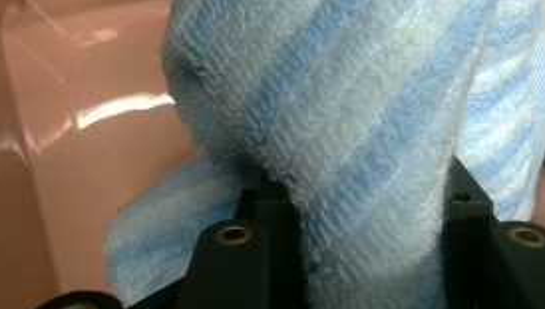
Can you tell how far the spot at pixel (414, 44) is from the camera? In centimeters, please. Return JSON.
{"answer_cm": 7.1}
At what distance from the camera does the spot at pixel (492, 180) appear? In centimeters, please. Return JSON.
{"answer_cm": 10.0}
Checking: how far is the spot at pixel (241, 36) from my camera right now? In centimeters, please. Return JSON.
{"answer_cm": 8.0}
Say how far the spot at pixel (34, 136) is from the spot at pixel (480, 252). In centimeters, please. Return JSON.
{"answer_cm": 19.2}
How far away from the viewer does the spot at pixel (34, 136) sit? In centimeters, please. Return JSON.
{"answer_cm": 20.1}
I'd like the distance from the camera to the spot at pixel (480, 252). In centimeters, please. Return JSON.
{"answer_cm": 7.3}
the camera and the spot at pixel (359, 272) more than 3 centimetres apart? Return JSON.
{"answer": true}
